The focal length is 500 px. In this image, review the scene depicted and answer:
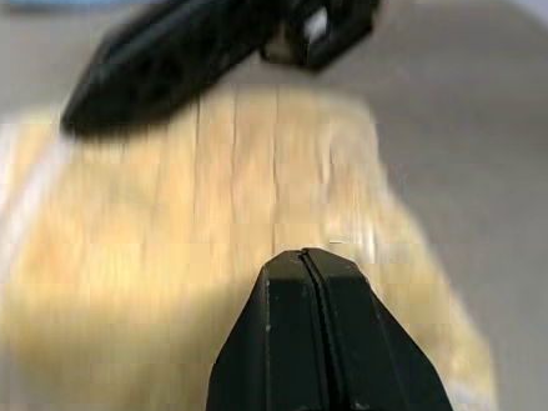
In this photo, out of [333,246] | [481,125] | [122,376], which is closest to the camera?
[122,376]

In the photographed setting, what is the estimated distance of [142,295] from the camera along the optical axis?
10.0cm

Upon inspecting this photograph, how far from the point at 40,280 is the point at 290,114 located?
0.09 meters

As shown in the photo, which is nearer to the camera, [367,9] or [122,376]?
[122,376]

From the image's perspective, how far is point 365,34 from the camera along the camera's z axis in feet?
0.52

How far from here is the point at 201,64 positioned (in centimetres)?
14.6

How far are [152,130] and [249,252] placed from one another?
0.196ft

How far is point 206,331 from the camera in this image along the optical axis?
9.5 cm

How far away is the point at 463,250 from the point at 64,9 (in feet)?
0.95

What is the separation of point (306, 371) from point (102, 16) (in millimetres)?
306

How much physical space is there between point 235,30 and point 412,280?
87 millimetres

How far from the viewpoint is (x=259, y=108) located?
0.528ft

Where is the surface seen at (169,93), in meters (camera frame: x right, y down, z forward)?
(-0.031, -0.033, 0.145)

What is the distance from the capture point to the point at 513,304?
0.438ft

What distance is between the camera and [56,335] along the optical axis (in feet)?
0.30

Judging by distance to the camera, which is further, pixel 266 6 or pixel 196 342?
pixel 266 6

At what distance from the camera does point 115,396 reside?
8.6 centimetres

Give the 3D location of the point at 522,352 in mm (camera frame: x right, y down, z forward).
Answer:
(61, 36, 121)

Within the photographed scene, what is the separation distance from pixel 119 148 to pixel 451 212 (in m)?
0.11

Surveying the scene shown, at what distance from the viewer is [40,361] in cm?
9.0

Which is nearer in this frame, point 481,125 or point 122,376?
point 122,376

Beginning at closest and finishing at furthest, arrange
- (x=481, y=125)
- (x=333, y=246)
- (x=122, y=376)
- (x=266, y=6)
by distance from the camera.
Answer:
(x=122, y=376), (x=333, y=246), (x=266, y=6), (x=481, y=125)

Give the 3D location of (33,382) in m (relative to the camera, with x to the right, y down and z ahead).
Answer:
(-0.045, 0.033, 0.088)
